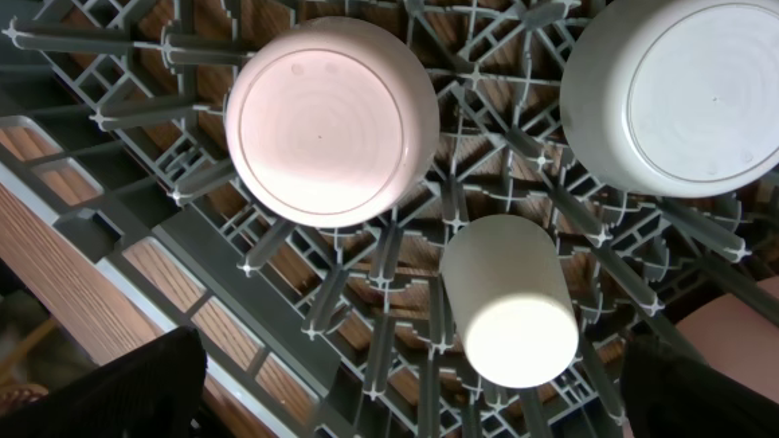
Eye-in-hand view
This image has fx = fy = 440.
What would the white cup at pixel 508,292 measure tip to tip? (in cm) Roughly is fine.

about 10 cm

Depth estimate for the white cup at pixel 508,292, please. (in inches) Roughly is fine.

about 8 in

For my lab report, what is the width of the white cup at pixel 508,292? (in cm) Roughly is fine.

about 6 cm

